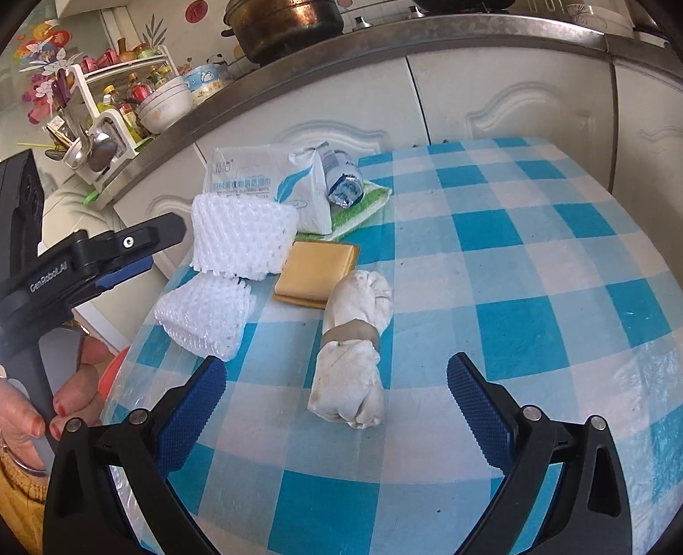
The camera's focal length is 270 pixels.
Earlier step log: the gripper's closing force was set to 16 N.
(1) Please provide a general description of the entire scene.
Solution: The photo shows a kitchen in which a covered table holds several items, including white foam netting, a flat tan object, a banded white bundle and some plastic packaging. Behind the table are white cabinets beneath a counter with a large pot and a rack of utensils and bottles. Black gripper jaws appear at the bottom edge, and a hand holds another black device on the left.
(2) How much distance lies between the yellow flat packet at pixel [317, 271] and point [554, 302], point to point?
Solution: Roughly 18.2cm.
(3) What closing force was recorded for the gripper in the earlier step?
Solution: The recorded closing force was 16 N.
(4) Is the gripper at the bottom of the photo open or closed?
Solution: The gripper is open.
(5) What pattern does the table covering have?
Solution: Blue and white checks
